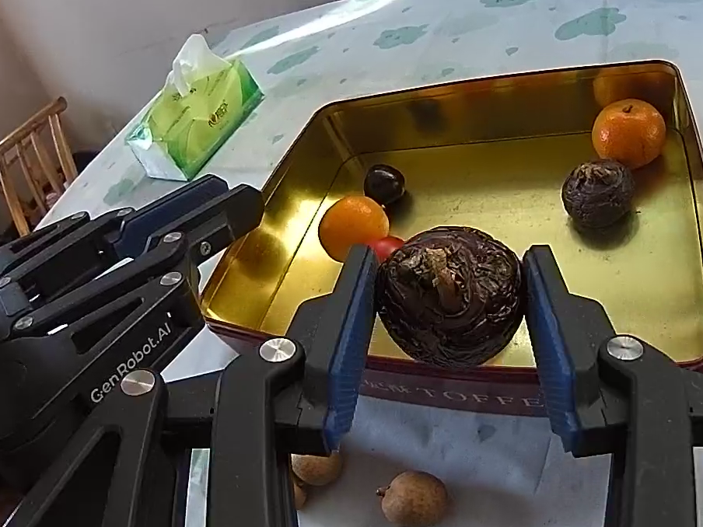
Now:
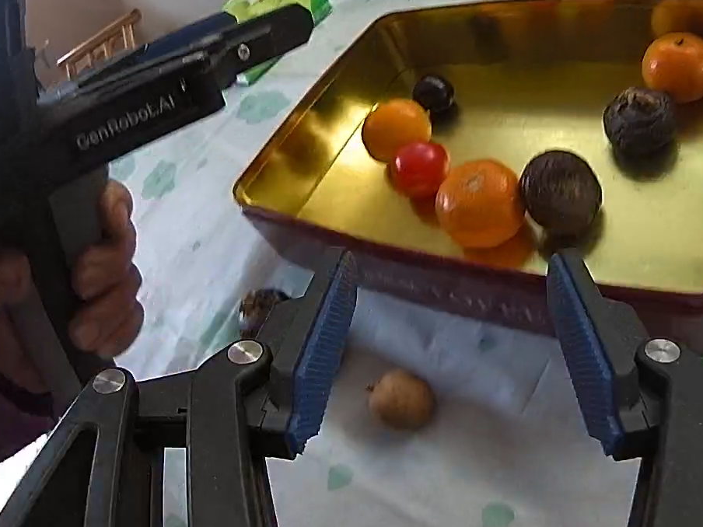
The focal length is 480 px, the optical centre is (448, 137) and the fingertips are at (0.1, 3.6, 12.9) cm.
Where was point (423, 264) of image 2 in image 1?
[407, 370]
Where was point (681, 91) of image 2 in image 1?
[634, 157]
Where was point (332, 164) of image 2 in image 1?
[290, 264]
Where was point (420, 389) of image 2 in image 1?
[431, 486]
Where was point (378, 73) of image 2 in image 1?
[324, 166]
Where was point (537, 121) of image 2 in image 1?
[493, 203]
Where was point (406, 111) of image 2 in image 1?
[362, 209]
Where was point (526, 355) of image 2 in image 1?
[528, 438]
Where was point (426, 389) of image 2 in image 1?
[437, 485]
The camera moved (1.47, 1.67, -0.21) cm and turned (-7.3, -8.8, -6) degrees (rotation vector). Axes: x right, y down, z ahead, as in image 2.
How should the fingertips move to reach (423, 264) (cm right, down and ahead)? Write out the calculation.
In image 1: (407, 370)
Lens distortion: too large to triangulate
Depth by eye ≈ 16.9 cm
Right of the camera = (x - centre x) * depth / focal length = (423 - 448) * 16.9 / 480 = -0.9 cm
Down from the camera = (y - centre y) * depth / focal length = (264 - 137) * 16.9 / 480 = 4.5 cm
From the fingertips = (right, down, depth) - fingertips = (-0.9, 4.5, 16.9) - (0.1, 3.6, 12.9) = (-1.0, 0.9, 4.0) cm
Would closing now pinch that exact spot? no
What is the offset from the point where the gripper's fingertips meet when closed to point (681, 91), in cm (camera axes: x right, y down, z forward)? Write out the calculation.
In image 1: (634, 157)
Lens distortion: too large to triangulate
Depth by eye ≈ 22.7 cm
Right of the camera ≈ 12.1 cm
Down from the camera ≈ -2.4 cm
From the fingertips = (right, down, depth) - fingertips = (12.1, -2.4, 22.7) - (0.1, 3.6, 12.9) = (12.0, -6.0, 9.8) cm
Would closing now pinch that exact spot? no
